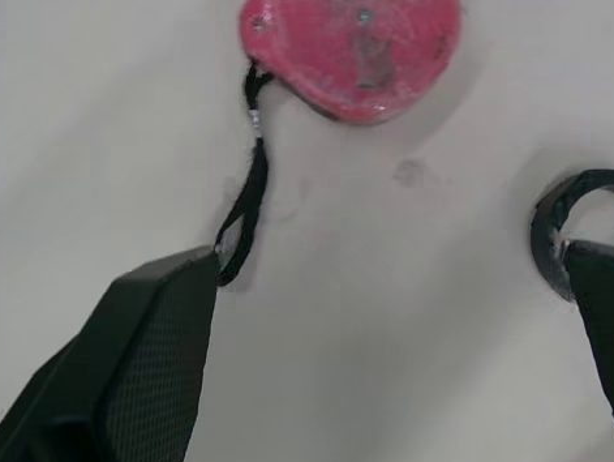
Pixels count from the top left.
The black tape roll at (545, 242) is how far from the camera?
151 millimeters
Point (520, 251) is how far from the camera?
156 millimeters
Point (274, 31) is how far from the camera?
145 millimeters
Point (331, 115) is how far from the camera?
159 millimeters
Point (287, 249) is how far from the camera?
157 millimeters
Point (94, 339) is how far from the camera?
67 millimeters
